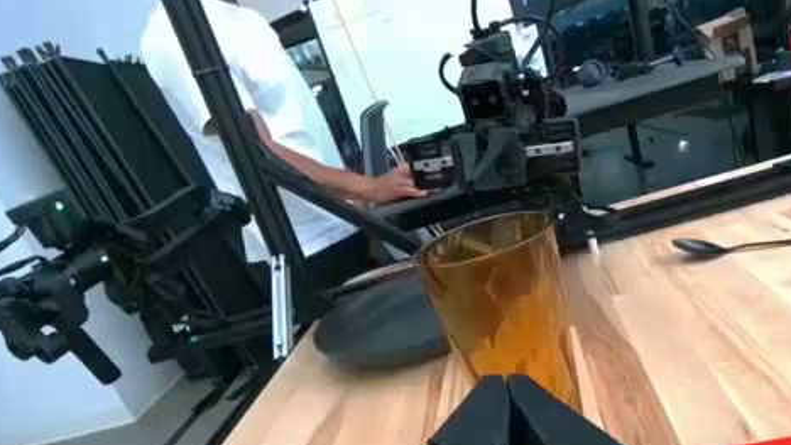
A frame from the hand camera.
In the direction the gripper is pointing, how far off is the cup located at [490, 264] in cm? Answer: About 19.0 cm.
